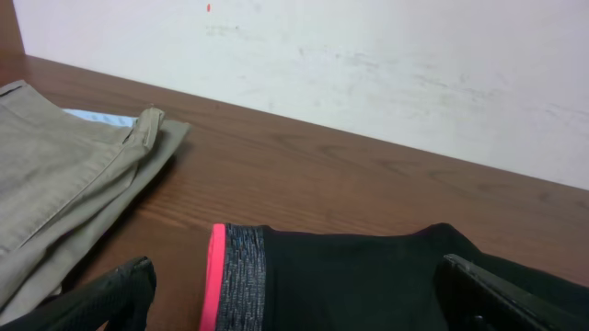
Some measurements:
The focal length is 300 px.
What up/down adjustment of the end effector, in its own frame, centers it on the black fabric at column 351, row 281? (in mm) Number only. Use signs: + is down.
Answer: 162
Tell me the sideways offset of the black fabric at column 351, row 281 relative to the end effector. (in mm) Number only. Use signs: + is right.
Answer: 54
How far must you still advance to be level with the black fabric at column 351, row 281? (in mm) Number only.
Answer: 145
